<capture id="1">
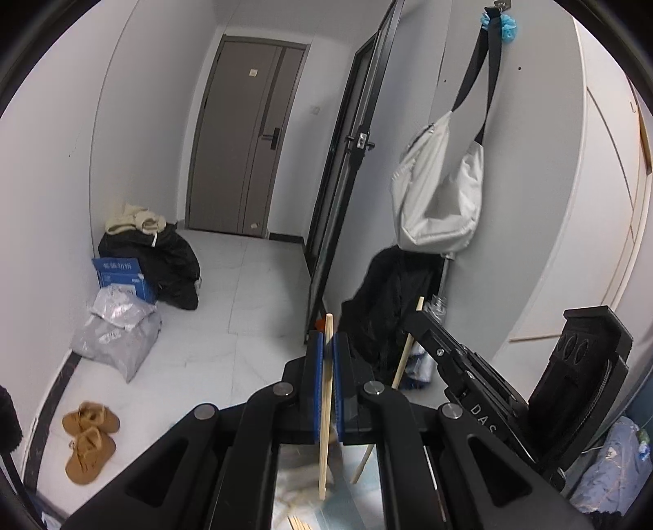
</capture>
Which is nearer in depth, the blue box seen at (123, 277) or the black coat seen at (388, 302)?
The black coat is closer.

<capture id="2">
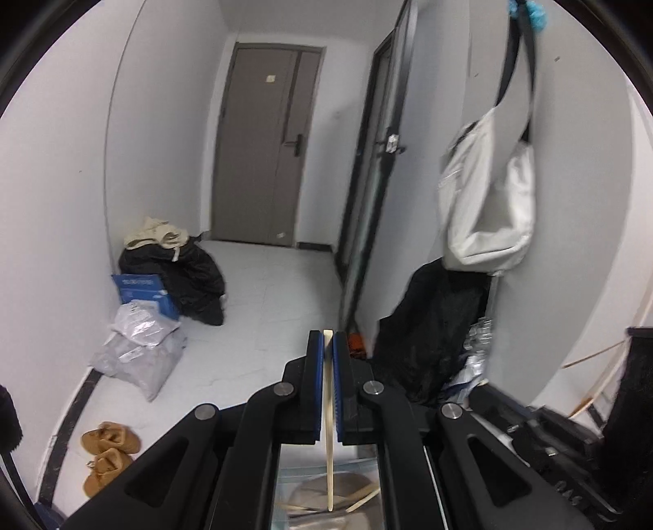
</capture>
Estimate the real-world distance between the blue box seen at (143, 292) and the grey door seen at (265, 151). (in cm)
Around 161.1cm.

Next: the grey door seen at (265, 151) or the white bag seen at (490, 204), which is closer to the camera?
Should be the white bag.

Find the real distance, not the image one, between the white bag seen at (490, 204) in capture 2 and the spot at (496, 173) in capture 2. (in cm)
Approximately 6.7cm.

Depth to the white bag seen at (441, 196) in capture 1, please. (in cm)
I'd say 47.4cm.

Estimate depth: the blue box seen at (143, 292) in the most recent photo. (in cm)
93.3cm or so.

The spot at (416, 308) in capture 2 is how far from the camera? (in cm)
Somewhere near 52.7cm.

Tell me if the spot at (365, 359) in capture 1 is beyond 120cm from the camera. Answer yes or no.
No.

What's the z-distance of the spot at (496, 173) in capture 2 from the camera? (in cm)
It's roughly 36.5cm from the lens.

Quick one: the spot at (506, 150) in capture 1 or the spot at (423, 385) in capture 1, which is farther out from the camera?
The spot at (423, 385) in capture 1.

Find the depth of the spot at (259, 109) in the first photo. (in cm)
Around 181.5cm.

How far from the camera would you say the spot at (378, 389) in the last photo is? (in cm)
Somewhere near 8.0cm.

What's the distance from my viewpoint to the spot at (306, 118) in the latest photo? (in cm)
Depth: 187.1cm.

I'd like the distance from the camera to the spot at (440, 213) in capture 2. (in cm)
It's roughly 36.6cm from the lens.

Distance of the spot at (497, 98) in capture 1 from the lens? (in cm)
34.1cm from the camera.

